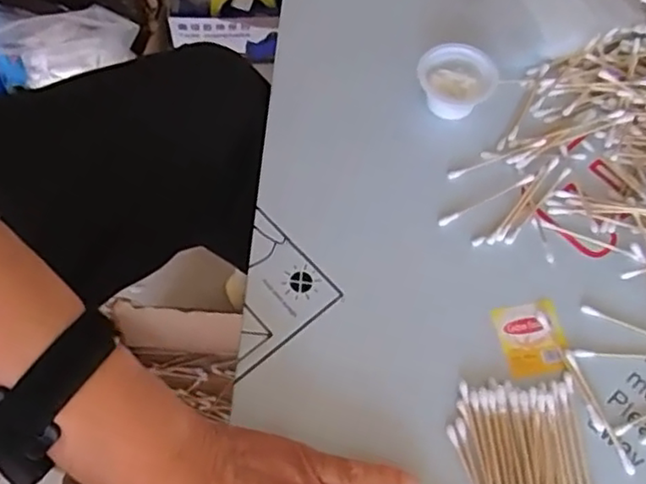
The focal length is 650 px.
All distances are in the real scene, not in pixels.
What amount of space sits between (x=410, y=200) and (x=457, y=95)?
90 millimetres

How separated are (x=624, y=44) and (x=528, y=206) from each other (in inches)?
6.30

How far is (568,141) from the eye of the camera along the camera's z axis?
445mm

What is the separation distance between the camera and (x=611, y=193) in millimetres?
425

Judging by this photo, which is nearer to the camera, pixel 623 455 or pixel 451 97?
pixel 623 455

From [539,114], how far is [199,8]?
703 millimetres

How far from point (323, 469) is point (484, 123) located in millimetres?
276

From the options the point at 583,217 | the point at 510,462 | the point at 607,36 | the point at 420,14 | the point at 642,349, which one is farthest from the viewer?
the point at 420,14

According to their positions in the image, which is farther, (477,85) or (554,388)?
(477,85)

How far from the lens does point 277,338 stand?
38.1 cm

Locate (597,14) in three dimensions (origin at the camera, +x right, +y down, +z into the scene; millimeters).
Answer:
(199, -164, 467)

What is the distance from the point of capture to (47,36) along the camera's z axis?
812 mm

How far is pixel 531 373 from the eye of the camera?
0.375 meters

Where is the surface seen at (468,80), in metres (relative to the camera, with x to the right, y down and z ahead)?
(0.100, -0.111, 0.446)

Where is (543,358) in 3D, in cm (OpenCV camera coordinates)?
(12.9, 6.8, 37.9)

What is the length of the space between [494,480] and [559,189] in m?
0.194

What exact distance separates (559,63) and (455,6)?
97 millimetres

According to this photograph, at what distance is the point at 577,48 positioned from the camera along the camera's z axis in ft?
1.536

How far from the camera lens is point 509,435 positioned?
35.2 cm

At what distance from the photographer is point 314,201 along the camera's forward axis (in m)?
0.526

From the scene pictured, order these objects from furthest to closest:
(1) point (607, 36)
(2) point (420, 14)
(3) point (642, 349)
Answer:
(2) point (420, 14)
(1) point (607, 36)
(3) point (642, 349)

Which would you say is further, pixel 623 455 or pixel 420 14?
pixel 420 14

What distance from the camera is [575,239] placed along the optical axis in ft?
1.356
